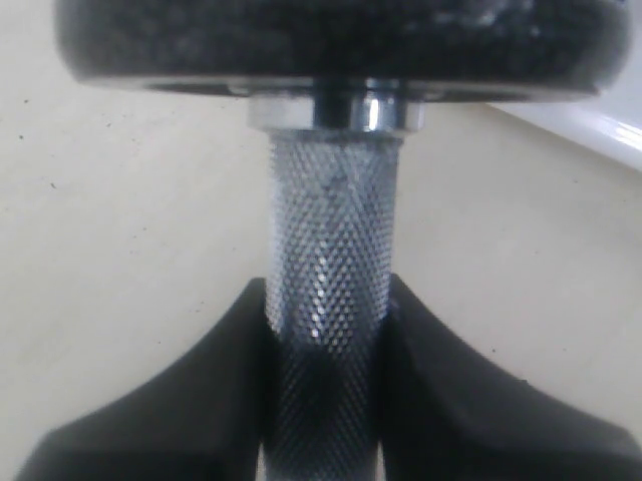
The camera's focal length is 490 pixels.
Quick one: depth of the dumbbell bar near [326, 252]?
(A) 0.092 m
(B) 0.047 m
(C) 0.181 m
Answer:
A
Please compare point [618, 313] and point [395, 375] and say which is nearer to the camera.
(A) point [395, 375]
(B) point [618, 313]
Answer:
A
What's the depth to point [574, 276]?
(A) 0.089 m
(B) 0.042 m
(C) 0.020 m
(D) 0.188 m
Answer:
D
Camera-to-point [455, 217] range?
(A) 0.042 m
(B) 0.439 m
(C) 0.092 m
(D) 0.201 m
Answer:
D
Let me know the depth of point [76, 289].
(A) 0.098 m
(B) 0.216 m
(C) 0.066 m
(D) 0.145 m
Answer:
B
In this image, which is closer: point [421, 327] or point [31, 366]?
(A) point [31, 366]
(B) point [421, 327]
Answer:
B
